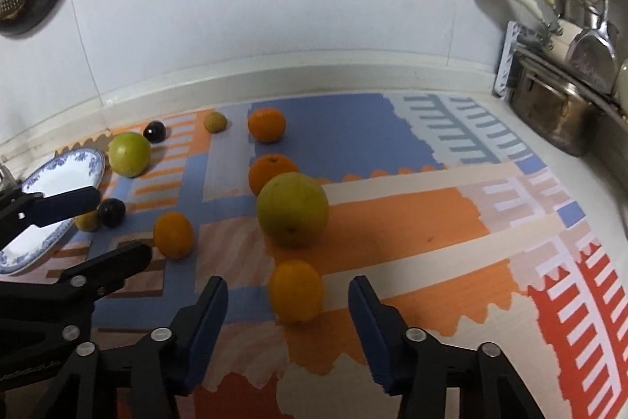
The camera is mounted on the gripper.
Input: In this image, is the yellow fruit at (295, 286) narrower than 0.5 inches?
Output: No
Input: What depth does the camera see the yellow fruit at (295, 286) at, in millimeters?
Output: 142 millimeters
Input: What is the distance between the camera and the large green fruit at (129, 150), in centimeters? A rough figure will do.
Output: 24 centimeters
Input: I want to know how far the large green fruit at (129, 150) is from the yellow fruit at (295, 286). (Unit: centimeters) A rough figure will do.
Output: 21 centimeters
